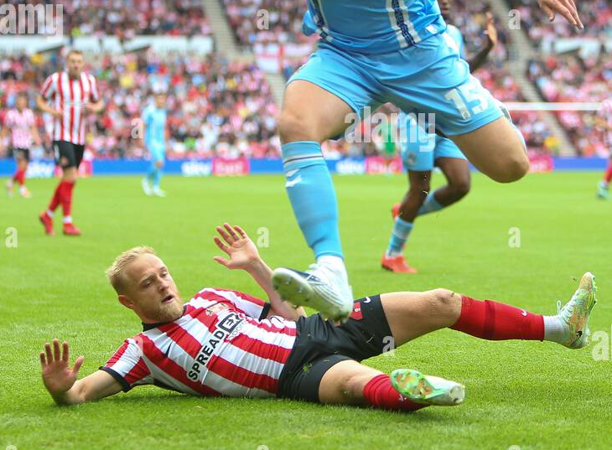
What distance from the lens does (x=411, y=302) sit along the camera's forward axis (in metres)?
5.83

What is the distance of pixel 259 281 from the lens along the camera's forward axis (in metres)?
6.04

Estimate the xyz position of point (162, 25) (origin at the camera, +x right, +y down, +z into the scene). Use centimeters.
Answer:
(-499, -694, 4186)

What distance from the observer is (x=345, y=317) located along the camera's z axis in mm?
5562

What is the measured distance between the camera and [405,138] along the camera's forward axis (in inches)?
455

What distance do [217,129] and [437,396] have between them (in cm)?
3369

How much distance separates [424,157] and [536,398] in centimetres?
586

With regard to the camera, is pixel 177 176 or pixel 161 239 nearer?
pixel 161 239

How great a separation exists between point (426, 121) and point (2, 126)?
1113 inches

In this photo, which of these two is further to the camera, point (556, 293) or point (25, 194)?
point (25, 194)

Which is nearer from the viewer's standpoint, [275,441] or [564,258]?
[275,441]

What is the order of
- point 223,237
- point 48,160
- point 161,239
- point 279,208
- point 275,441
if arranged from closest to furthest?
point 275,441 → point 223,237 → point 161,239 → point 279,208 → point 48,160

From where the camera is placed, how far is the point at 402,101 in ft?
21.0

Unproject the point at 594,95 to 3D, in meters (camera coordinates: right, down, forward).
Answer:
(10.06, -4.52, 41.14)

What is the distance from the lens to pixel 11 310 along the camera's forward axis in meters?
9.13

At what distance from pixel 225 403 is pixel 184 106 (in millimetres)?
33391

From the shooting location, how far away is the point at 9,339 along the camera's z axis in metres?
7.82

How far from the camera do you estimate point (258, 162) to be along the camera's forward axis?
3717cm

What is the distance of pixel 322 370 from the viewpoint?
18.5 ft

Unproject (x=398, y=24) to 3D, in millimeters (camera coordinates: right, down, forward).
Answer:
(489, -1060, 6294)

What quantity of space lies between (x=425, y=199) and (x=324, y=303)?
6.54 m

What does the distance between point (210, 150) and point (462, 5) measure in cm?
1216

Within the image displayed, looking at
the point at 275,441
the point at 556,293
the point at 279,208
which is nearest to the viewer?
the point at 275,441
